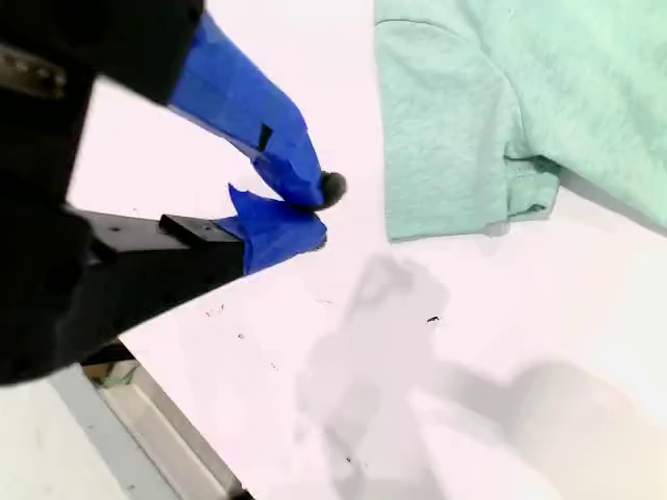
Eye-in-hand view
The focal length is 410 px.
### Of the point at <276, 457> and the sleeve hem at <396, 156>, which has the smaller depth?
the sleeve hem at <396, 156>

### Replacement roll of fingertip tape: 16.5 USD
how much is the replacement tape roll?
The replacement tape roll costs 16.5 USD.

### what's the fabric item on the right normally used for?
being worn as clothing

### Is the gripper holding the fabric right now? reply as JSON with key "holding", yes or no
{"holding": "no"}

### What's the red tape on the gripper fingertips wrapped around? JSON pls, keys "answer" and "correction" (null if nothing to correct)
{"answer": "the gripper's dark fingers", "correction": "the tape is blue, not red"}

